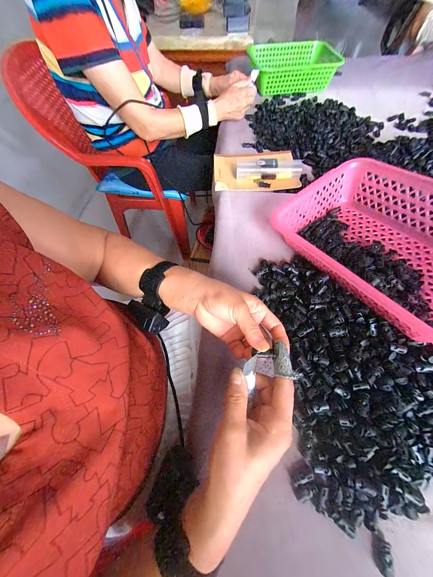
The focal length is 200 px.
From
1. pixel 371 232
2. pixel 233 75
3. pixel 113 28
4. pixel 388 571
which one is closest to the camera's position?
pixel 388 571

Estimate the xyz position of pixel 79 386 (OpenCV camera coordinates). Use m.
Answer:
(-0.124, 0.089, 0.178)

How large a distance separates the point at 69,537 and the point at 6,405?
4.26 inches

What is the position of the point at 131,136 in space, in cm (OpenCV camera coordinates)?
(-26.1, -46.6, 60.6)

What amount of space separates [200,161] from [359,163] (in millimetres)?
519

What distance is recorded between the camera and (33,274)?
0.556ft

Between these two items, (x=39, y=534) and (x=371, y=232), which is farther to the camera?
(x=371, y=232)

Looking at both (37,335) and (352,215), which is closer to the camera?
(37,335)

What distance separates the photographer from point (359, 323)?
0.290m

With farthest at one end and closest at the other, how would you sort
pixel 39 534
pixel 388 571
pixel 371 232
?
pixel 371 232, pixel 388 571, pixel 39 534

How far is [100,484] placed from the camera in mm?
166

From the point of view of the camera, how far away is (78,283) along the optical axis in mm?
209

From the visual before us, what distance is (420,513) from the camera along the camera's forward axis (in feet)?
0.747

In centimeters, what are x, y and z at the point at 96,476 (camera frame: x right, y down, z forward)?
(-10.0, 15.6, 16.4)

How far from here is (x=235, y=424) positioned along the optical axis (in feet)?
0.620

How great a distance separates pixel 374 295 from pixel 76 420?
349mm

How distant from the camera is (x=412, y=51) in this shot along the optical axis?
0.843 metres

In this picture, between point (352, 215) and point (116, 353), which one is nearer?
point (116, 353)

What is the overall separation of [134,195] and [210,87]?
0.455m

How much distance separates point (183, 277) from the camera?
0.888 ft

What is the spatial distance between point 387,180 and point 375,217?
64 mm

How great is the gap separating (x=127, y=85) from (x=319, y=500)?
867 mm

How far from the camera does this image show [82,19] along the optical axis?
40.2 centimetres
